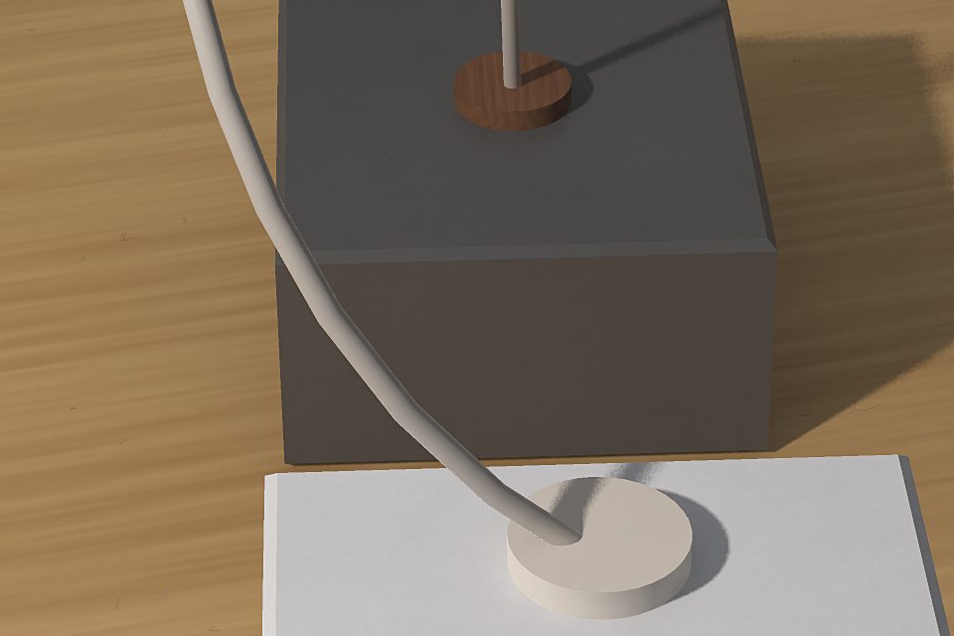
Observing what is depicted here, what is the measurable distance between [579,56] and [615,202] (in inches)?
2.37

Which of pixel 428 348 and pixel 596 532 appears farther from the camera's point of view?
pixel 428 348

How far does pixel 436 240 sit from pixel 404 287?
0.01 metres

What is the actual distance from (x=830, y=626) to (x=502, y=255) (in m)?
0.23

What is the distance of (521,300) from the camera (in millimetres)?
714

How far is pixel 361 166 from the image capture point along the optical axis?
734mm

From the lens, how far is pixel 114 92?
34.07 inches

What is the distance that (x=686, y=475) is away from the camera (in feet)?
1.69

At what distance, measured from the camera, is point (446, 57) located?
30.34 inches

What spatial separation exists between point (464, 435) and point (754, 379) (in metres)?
0.06

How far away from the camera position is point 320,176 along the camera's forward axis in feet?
2.40

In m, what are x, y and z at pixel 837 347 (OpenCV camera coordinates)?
(0.081, 0.007, 0.773)

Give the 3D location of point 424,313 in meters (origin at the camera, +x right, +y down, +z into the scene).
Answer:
(-0.011, -0.001, 0.715)

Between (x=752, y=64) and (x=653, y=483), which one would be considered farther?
(x=752, y=64)

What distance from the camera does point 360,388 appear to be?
28.55 inches

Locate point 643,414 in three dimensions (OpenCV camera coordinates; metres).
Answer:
(0.035, 0.021, 0.732)

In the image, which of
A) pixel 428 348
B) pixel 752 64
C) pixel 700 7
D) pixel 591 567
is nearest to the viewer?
pixel 591 567

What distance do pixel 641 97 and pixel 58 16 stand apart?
8.06 inches

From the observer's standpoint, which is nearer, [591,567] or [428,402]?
[591,567]

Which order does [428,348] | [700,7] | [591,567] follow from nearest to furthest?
[591,567]
[428,348]
[700,7]

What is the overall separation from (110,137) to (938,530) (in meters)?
0.24

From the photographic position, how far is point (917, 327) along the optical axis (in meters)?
0.78

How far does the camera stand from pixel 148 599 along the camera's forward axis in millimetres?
702
